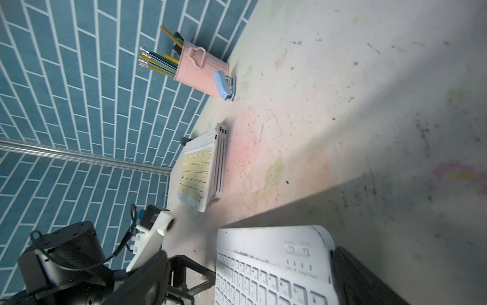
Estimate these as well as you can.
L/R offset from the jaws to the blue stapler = left by 0.046m
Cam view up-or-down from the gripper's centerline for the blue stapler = up
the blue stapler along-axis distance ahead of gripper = 0.337m
